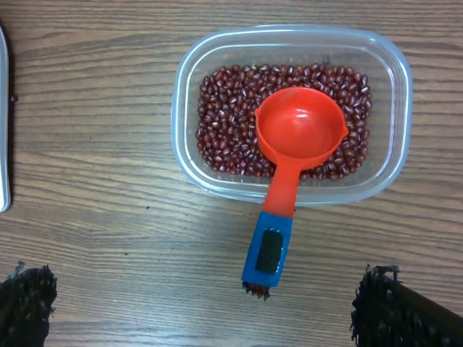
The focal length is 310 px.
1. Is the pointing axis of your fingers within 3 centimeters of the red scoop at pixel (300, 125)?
No.
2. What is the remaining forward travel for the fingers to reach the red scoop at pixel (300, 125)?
For the fingertips to be even with the red scoop at pixel (300, 125), the arm must advance 17 centimeters.
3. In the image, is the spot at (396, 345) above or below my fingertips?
The spot at (396, 345) appears below the fingertips in the image.
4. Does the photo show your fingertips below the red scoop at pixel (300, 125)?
Yes.
